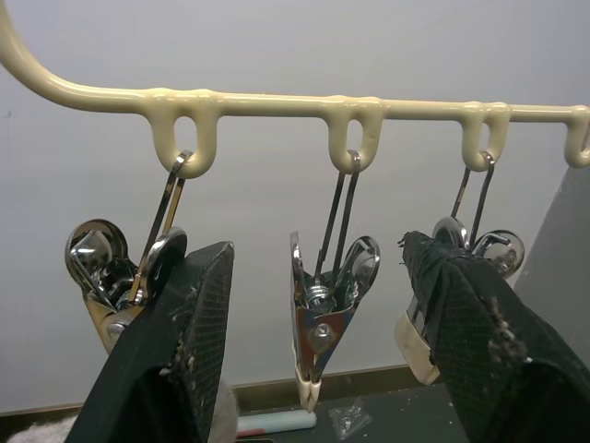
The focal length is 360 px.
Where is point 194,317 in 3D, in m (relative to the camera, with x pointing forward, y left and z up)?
(0.066, 0.018, -0.018)

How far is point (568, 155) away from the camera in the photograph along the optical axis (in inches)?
7.06

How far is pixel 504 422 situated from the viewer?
6.4cm

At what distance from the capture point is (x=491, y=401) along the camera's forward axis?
0.07 m

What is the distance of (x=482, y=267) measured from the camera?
78mm

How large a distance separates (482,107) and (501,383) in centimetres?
12.0

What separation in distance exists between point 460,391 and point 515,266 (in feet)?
0.36

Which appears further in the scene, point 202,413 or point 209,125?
point 209,125

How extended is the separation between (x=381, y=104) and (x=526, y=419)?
9.8cm

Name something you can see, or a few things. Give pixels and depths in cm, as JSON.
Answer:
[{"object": "end clip", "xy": [111, 305], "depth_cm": 9.5}]

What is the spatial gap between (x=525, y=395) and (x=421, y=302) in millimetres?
34

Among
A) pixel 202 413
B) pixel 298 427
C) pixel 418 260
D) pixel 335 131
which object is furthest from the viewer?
pixel 298 427

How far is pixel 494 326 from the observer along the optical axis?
6.5 centimetres

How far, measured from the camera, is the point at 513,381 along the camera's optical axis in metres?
0.06

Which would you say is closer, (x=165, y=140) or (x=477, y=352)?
(x=477, y=352)

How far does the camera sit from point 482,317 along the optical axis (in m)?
0.07

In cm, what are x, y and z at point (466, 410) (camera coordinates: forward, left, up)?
(7.2, -3.5, -3.8)

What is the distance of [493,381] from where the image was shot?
0.06 m
